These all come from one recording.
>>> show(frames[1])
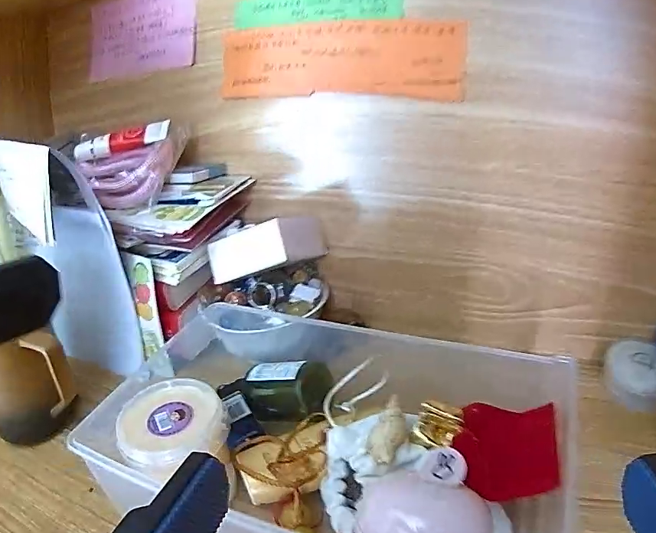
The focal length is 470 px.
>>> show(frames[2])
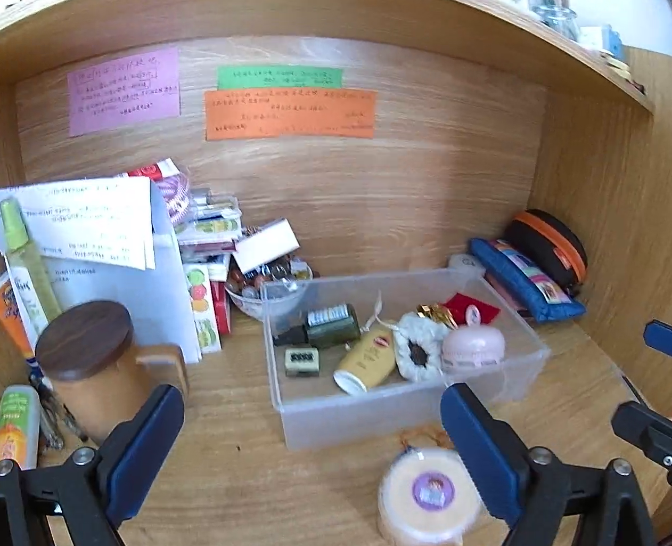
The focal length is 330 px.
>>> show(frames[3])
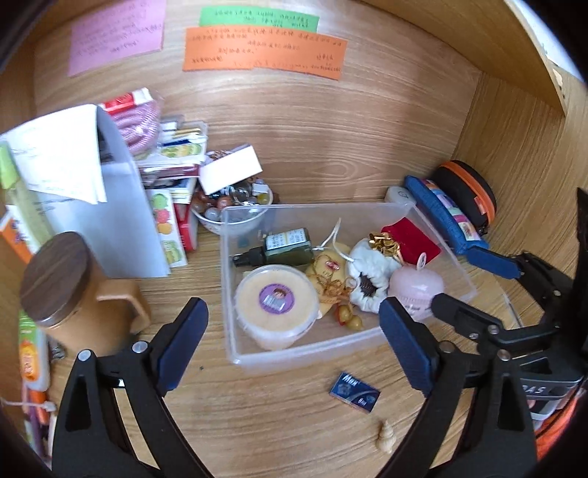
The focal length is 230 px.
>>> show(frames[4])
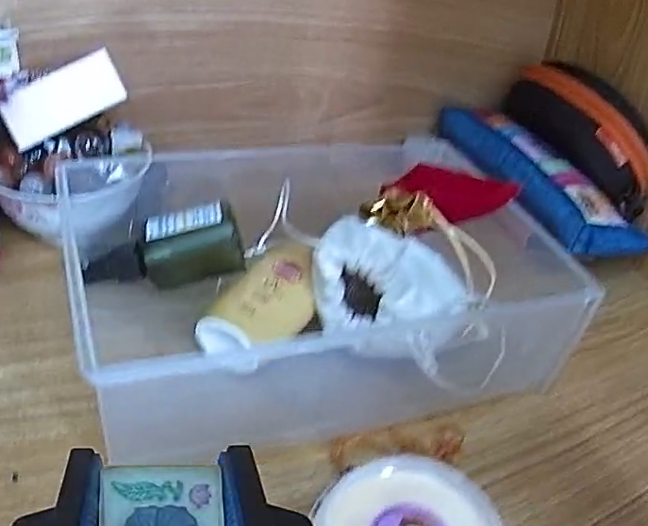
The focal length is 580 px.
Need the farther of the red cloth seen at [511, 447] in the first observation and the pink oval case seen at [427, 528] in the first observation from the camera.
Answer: Farther: the red cloth
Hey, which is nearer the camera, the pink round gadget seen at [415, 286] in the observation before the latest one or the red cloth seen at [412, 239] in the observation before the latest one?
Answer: The pink round gadget is in front.
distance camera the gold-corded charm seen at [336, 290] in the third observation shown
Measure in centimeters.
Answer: Looks like 22.9 cm.
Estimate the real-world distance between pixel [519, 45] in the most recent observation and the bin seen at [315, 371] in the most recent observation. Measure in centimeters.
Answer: About 44.9 cm.
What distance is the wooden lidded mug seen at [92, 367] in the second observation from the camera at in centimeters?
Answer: 16.5 cm or so.
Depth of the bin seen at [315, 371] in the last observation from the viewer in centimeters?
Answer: I'd say 22.4 cm.
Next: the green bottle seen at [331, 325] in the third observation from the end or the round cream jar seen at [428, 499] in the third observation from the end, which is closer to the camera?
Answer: Looks like the round cream jar.
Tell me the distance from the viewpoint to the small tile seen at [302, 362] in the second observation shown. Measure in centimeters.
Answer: 31.6 cm.
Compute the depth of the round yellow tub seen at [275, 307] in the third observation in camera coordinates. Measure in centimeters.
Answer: Roughly 17.0 cm from the viewpoint.
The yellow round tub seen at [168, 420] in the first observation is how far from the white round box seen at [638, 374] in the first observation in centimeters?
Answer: It's about 33.6 cm.
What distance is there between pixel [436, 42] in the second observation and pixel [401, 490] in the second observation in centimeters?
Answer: 43.6 cm or so.
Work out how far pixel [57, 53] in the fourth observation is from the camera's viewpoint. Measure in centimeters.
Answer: It's about 34.8 cm away.
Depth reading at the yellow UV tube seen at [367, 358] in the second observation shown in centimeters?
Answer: Close to 31.1 cm.
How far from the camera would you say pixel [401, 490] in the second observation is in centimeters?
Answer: Its depth is about 16.5 cm.
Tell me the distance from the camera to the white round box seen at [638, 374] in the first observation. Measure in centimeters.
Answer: About 30.3 cm.
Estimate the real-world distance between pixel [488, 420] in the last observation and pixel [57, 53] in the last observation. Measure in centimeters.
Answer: approx 35.5 cm
